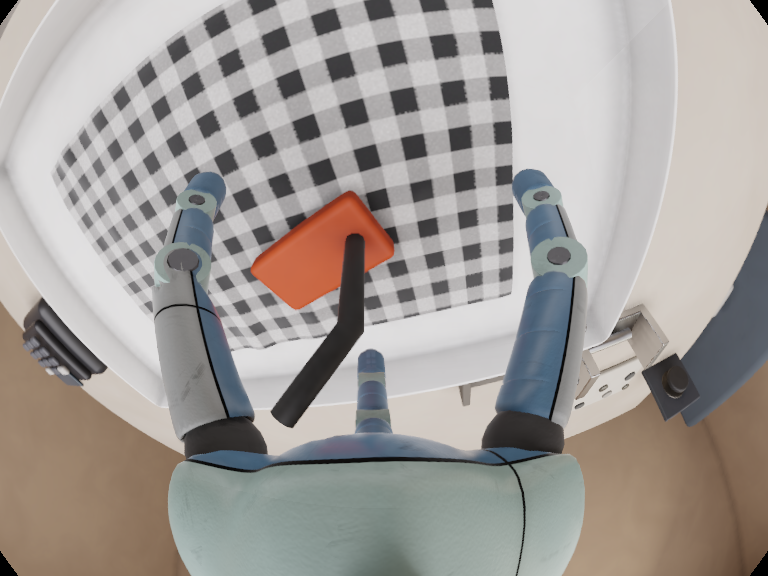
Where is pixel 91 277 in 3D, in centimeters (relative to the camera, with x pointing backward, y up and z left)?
(-18.9, 1.2, 32.4)

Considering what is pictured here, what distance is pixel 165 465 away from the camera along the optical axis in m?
1.528

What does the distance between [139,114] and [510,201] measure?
0.256 m

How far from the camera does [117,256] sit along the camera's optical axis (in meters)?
0.174

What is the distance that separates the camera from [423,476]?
0.081 ft

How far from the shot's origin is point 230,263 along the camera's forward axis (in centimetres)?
19.1

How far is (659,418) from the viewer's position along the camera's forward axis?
46.55 inches

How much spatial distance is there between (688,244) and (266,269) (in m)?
0.469

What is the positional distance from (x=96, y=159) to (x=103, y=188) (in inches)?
1.00

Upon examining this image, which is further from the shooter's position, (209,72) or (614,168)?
(614,168)

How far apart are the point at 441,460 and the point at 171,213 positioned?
220mm

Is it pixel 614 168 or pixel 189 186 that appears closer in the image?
pixel 189 186

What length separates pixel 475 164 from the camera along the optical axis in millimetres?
153

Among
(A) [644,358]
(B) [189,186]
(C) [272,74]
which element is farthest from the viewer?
(A) [644,358]

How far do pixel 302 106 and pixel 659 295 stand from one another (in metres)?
0.467

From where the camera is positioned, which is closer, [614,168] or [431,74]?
[431,74]

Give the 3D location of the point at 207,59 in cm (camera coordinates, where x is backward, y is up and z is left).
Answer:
(-9.7, 12.7, 9.8)

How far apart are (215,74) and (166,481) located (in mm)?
2824

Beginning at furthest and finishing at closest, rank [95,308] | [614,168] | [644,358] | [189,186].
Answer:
[644,358] > [95,308] > [614,168] > [189,186]

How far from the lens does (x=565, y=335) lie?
54mm

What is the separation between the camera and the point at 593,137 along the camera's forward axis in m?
0.137

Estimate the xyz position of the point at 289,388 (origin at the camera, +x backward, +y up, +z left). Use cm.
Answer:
(-10.2, -4.0, 3.7)

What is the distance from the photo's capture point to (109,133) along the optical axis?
0.106 meters
